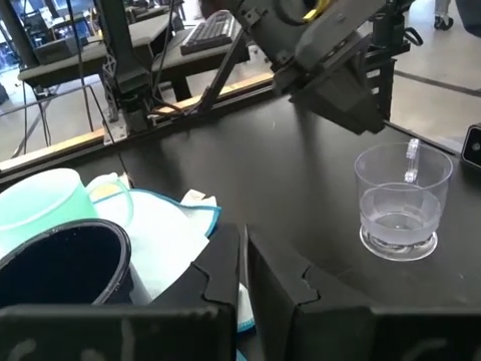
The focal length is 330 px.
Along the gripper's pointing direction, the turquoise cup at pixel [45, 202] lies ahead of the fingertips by 15.5 cm.
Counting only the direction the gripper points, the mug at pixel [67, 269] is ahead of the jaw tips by 10.6 cm.
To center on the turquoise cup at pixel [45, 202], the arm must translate left.
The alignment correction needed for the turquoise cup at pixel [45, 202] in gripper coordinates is 15.2 cm left and 5.3 cm down.
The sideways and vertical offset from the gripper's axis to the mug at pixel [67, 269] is 11.7 cm left and 8.6 cm down.
